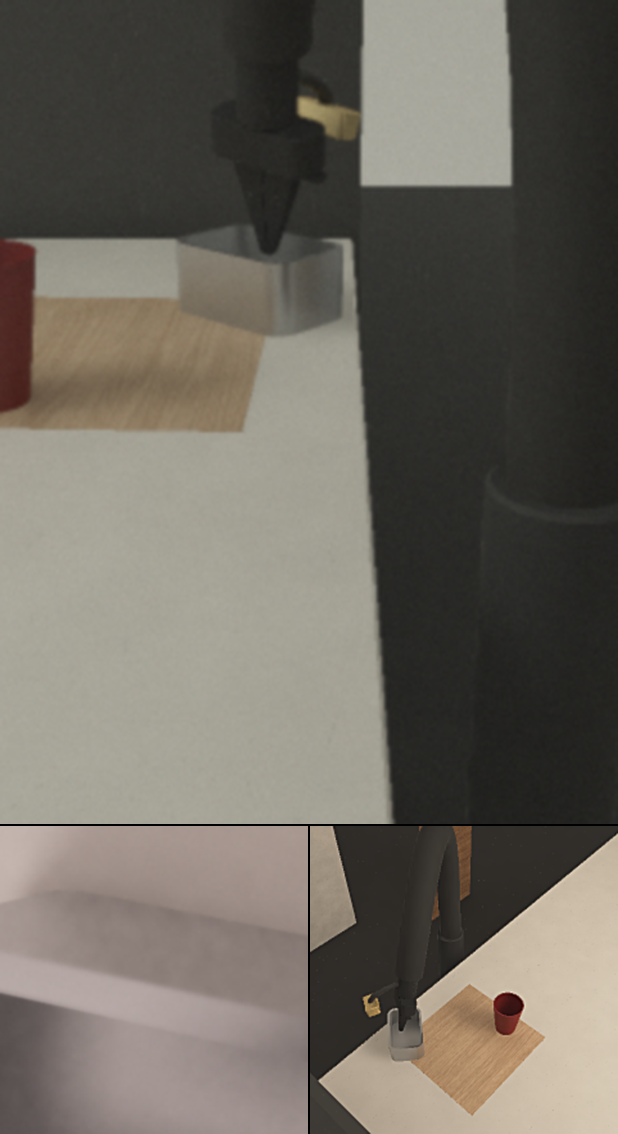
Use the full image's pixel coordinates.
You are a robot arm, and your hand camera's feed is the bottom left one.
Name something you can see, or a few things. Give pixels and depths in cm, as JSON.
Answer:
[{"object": "bin", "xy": [128, 1107], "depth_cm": 15.7}]

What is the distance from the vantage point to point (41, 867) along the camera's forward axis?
0.154 m

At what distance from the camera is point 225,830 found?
14.1 centimetres

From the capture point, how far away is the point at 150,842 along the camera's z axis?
0.146 metres

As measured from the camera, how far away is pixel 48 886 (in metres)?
0.155

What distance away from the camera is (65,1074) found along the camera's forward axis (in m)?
0.159

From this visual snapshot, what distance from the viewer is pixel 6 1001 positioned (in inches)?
6.27

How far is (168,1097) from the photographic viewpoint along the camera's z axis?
0.154 meters
